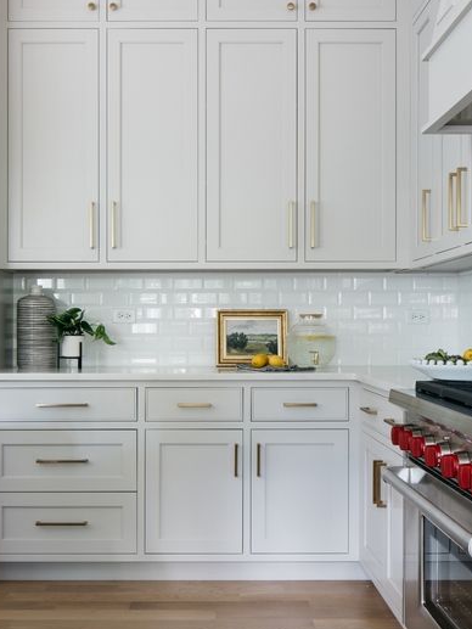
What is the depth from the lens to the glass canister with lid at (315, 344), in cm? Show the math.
Edge pixels: (315, 313), (315, 369)
Actual span across the line of sight ≈ 26.8 cm
Span in pixels = 369 − 313 = 56 px
Focal length ≈ 810 px
Depth = focal length × actual span / span in pixels = 810 × 26.8 / 56 = 387.6 cm
